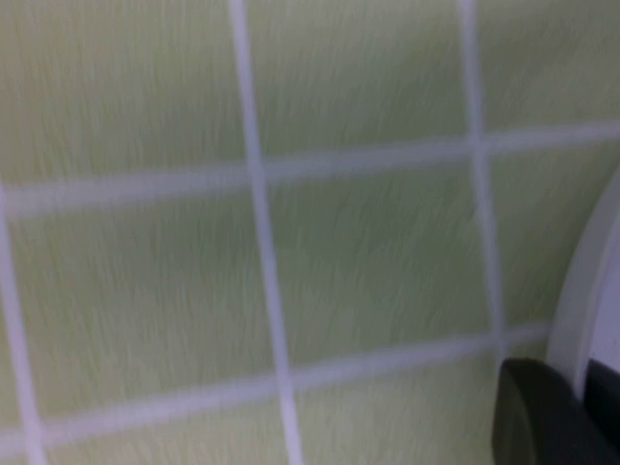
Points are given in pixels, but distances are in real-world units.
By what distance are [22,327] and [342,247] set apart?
0.067 m

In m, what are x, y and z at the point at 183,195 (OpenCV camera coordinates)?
(-0.026, -0.008, 0.132)

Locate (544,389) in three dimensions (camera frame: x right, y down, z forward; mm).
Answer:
(36, 24, 97)

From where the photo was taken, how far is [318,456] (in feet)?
0.444

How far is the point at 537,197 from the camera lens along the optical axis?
0.480 feet

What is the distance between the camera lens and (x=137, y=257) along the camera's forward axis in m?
0.130

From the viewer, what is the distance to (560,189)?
0.483 feet

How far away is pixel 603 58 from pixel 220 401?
0.117m

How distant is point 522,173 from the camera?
0.146 m

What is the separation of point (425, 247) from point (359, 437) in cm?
4.4

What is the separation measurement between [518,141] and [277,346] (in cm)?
7.2

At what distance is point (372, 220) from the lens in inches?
5.47

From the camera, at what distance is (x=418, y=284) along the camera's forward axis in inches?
5.53

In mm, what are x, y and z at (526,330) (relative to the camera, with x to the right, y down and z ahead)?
(49, 22, 145)

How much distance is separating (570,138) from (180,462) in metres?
0.112

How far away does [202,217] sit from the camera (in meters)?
0.132

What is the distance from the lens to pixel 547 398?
0.307 ft

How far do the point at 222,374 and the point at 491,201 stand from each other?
71 millimetres
